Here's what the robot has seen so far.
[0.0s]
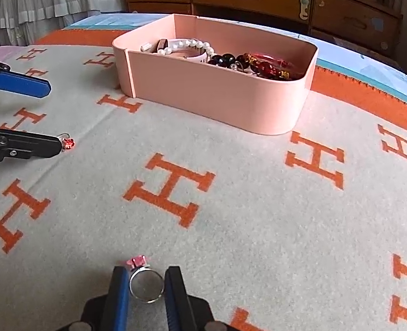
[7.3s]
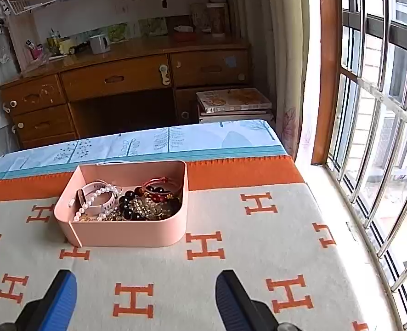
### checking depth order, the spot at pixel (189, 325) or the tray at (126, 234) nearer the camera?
the spot at pixel (189, 325)

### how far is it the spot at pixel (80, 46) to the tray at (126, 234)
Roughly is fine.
approximately 1444 mm

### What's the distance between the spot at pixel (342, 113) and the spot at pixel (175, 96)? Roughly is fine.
approximately 702 mm

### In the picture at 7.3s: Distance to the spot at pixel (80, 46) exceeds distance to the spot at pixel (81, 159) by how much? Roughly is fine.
approximately 859 mm

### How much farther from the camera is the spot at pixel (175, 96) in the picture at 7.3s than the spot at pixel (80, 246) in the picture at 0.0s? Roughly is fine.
1078 mm

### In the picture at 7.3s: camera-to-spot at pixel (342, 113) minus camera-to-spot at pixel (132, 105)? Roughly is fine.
approximately -528 mm

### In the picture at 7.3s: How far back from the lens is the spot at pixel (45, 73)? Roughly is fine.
approximately 1086 mm

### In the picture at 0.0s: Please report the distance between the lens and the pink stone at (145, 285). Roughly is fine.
approximately 119 mm

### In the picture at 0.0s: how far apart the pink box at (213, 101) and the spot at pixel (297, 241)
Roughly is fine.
approximately 121 mm

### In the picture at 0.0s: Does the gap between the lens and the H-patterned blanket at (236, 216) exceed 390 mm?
no

